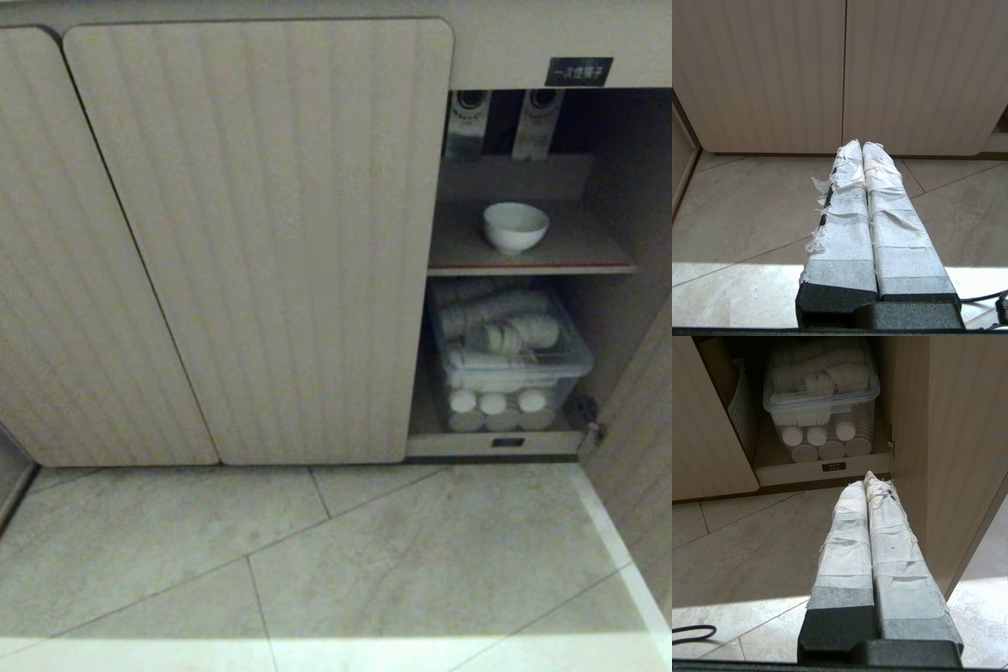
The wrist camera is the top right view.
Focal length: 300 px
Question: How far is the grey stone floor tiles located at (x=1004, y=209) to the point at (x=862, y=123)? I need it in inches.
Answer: About 18.7in apart.

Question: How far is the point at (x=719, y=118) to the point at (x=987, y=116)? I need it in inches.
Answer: About 28.3in apart.

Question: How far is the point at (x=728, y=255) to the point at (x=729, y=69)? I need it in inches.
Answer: About 17.9in apart.

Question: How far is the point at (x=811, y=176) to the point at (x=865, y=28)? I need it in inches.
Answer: About 18.2in apart.

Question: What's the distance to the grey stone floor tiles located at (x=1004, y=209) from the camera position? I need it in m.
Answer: Estimated at 0.873m.

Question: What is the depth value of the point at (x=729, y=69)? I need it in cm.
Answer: Roughly 70.7cm.

